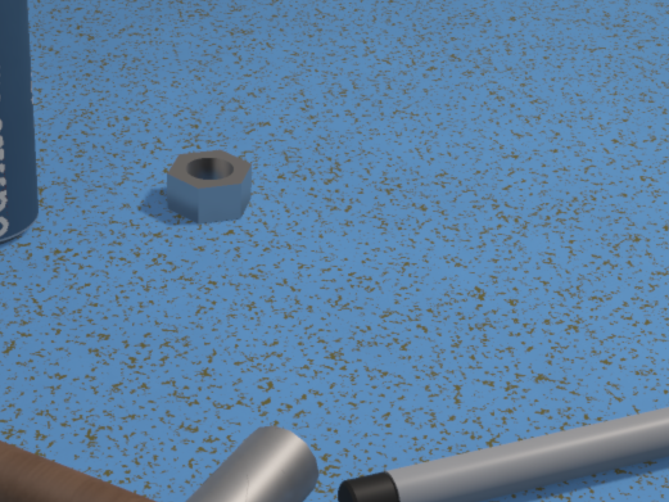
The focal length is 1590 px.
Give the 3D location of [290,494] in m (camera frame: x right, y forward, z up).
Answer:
(-0.013, 0.488, -0.075)

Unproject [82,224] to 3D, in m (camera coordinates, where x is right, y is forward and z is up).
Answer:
(-0.105, 0.660, 0.011)

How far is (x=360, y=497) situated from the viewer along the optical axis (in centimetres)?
49.2

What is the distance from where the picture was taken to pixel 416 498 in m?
0.498

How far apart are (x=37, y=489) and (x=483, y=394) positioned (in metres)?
0.172

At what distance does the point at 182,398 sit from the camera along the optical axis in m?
0.557

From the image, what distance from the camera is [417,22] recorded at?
34.15 inches

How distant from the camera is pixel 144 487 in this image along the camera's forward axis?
0.514 meters

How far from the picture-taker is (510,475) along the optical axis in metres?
0.510

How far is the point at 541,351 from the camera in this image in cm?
59.5

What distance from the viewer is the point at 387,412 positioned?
556mm

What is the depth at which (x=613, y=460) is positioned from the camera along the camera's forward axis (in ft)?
1.722

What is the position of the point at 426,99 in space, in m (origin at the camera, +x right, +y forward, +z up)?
(0.045, 0.782, 0.074)

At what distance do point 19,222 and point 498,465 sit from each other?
236 millimetres
